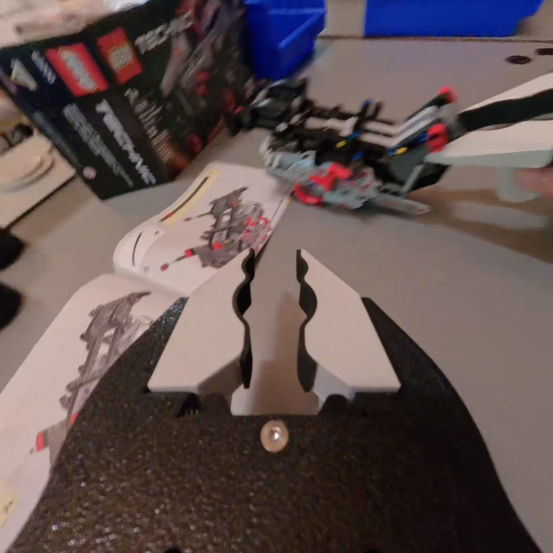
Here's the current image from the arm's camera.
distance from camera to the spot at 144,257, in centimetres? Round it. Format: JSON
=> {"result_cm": 21}
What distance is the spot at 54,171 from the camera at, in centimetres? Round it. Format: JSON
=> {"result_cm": 33}
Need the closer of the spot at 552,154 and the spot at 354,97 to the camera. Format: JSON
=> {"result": "spot at 552,154"}
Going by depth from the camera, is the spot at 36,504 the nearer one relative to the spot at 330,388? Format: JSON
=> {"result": false}
